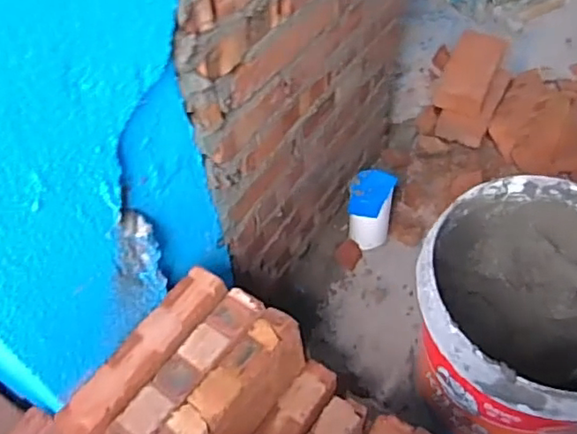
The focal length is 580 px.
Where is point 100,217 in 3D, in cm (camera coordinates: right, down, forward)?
(-17.1, -0.2, 55.9)

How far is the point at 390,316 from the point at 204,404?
19.46 inches

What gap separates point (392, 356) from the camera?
0.990 metres

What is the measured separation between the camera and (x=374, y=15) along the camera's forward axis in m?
0.893

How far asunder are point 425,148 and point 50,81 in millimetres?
888

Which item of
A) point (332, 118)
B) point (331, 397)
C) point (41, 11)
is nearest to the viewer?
point (41, 11)

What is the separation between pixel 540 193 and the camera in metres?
0.790

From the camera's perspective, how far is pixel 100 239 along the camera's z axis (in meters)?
0.573

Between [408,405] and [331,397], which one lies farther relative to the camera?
[408,405]

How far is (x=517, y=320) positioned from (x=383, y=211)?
0.295 m

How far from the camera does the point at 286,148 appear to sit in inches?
32.91

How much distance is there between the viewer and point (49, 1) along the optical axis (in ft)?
1.376

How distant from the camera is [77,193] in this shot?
52.3 centimetres

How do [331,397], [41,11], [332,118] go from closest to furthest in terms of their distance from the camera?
1. [41,11]
2. [331,397]
3. [332,118]

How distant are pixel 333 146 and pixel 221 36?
42.1cm

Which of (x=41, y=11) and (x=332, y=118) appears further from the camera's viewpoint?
(x=332, y=118)

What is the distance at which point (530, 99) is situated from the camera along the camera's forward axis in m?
1.220

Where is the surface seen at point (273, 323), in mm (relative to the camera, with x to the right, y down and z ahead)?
(-13, 120, 676)

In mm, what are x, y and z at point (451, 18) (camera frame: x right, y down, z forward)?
(465, -562, 1562)

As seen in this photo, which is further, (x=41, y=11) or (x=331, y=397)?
(x=331, y=397)

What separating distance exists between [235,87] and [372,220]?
0.460m

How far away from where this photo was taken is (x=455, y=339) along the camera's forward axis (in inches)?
25.77

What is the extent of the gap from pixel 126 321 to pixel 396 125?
0.809 metres
